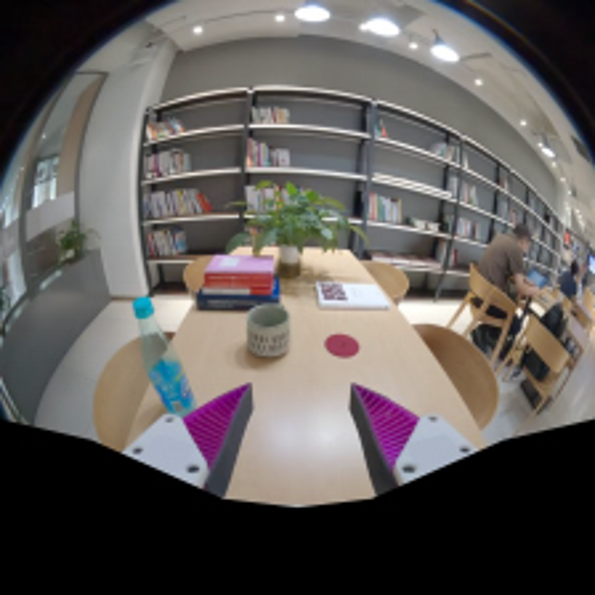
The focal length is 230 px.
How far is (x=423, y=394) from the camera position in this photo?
0.417 metres

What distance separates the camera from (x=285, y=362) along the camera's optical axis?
505mm

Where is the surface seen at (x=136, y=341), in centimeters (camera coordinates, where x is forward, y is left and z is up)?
(54.6, 47.1, -13.0)

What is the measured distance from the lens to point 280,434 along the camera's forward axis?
0.343m

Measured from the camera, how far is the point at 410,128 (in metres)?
1.744

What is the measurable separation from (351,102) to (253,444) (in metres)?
2.507

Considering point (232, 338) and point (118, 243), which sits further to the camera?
point (118, 243)

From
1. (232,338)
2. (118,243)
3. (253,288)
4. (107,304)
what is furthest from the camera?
(107,304)

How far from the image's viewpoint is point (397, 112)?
1.554 m

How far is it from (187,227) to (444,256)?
2815 mm

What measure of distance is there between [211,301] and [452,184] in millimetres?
2579

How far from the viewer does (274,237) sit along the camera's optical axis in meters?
0.761

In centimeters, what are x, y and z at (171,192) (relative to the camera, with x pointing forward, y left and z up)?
(181.0, 121.6, 99.6)

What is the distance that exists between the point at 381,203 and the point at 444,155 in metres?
1.004

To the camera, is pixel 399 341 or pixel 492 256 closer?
pixel 399 341

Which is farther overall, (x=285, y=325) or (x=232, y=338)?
(x=232, y=338)

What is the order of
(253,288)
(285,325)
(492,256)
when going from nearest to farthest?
1. (285,325)
2. (253,288)
3. (492,256)

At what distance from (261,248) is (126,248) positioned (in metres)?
1.984

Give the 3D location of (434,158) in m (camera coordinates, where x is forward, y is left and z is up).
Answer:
(1.679, -1.342, 1.373)

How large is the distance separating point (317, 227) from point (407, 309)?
6.109 ft

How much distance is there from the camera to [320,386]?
1.469ft

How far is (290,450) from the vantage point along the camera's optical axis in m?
0.317

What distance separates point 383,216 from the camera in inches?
80.74
